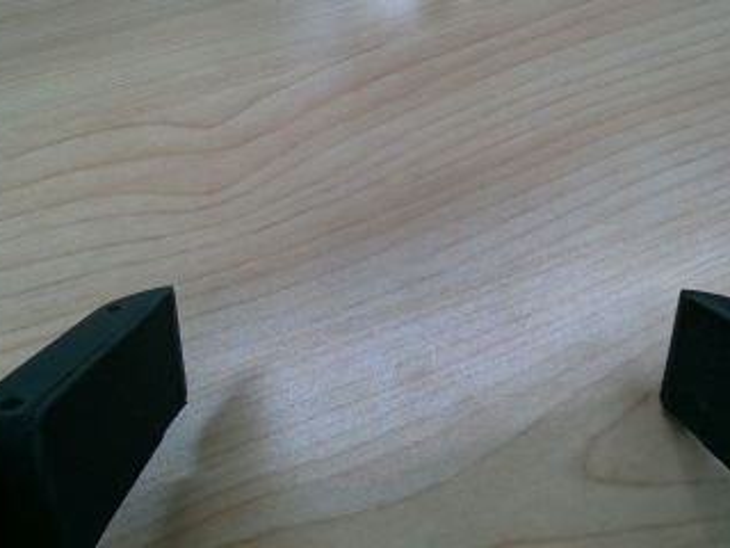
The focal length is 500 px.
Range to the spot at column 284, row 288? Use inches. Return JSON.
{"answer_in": 4.6}
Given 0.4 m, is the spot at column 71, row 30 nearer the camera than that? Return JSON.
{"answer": true}
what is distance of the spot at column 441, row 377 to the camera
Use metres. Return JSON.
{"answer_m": 0.102}
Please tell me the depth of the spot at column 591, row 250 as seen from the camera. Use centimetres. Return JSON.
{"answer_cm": 11.3}
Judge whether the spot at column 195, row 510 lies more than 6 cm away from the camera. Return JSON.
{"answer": true}
